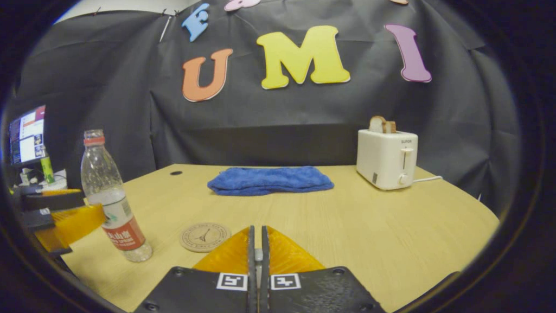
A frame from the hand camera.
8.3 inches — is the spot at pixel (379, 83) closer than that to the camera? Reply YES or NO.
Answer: NO
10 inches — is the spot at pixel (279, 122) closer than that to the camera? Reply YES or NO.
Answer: NO
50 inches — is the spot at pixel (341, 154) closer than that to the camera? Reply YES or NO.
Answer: YES
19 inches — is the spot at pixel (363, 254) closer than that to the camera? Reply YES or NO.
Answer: YES
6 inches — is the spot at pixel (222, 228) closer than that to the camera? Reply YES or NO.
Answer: NO
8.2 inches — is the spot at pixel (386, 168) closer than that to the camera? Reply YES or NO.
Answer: NO
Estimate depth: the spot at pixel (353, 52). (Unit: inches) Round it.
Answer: 21 inches from the camera.
